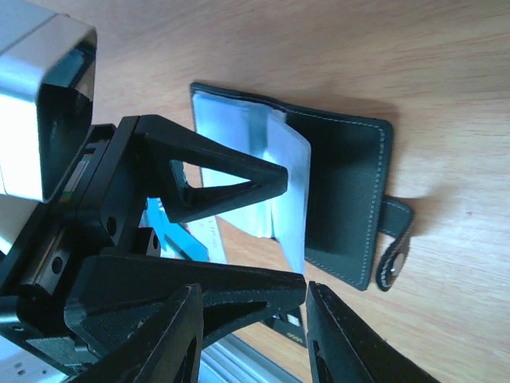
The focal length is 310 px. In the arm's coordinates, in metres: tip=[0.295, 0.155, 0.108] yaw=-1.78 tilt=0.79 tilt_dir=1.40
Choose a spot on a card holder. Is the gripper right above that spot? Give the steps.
Card holder: pixel (347, 209)
Where the gripper would land: (392, 194)
Gap right in the picture ≈ -0.019 m
Gap up in the picture ≈ -0.014 m
Picture right, in the arm's axes = (cos(yaw), sin(yaw)) = (cos(-1.78), sin(-1.78)) = (-0.208, -0.978)
Picture up, in the arm's axes = (-sin(yaw), cos(yaw)) = (0.978, -0.208)
Move = gap right × picture right + gap up × picture up = -0.019 × (-0.208, -0.978) + (-0.014) × (0.978, -0.208) = (-0.010, 0.021) m
Goal = tip + move = (0.295, 0.155) + (-0.010, 0.021) = (0.285, 0.176) m
Length of the move = √((-0.010)² + 0.021²) = 0.023 m
Lined up (within 0.02 m)? 0.023 ≥ 0.02, so no
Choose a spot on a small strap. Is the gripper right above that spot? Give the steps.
Small strap: pixel (397, 215)
Where the gripper would land: (392, 194)
Gap right in the picture ≈ 0.005 m
Gap up in the picture ≈ -0.010 m
Picture right, in the arm's axes = (cos(yaw), sin(yaw)) = (cos(-1.78), sin(-1.78)) = (-0.208, -0.978)
Picture up, in the arm's axes = (-sin(yaw), cos(yaw)) = (0.978, -0.208)
Move = gap right × picture right + gap up × picture up = 0.005 × (-0.208, -0.978) + (-0.010) × (0.978, -0.208) = (-0.011, -0.003) m
Goal = tip + move = (0.295, 0.155) + (-0.011, -0.003) = (0.284, 0.152) m
Length of the move = √((-0.011)² + (-0.003)²) = 0.011 m
Lined up (within 0.02 m)? 0.011 < 0.02, so yes
